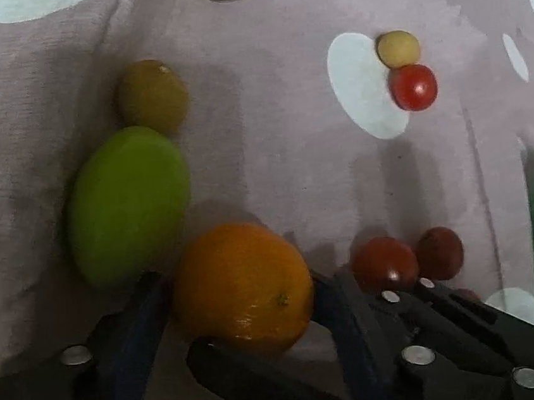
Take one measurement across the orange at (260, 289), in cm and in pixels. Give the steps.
Actual size ≈ 4.1 cm
Opposite edges: (176, 270), (311, 301)
Size in the image = √((311 - 176)² + (301 - 270)²) = 139 px
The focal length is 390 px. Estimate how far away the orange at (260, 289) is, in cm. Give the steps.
Depth = focal length × actual size / size in the image = 390 × 4.1 / 139 = 11.5 cm
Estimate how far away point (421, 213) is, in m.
0.21
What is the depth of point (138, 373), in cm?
8.1
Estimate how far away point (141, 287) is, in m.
0.10
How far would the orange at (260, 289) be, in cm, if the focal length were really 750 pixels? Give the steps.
Depth = focal length × actual size / size in the image = 750 × 4.1 / 139 = 22.1 cm
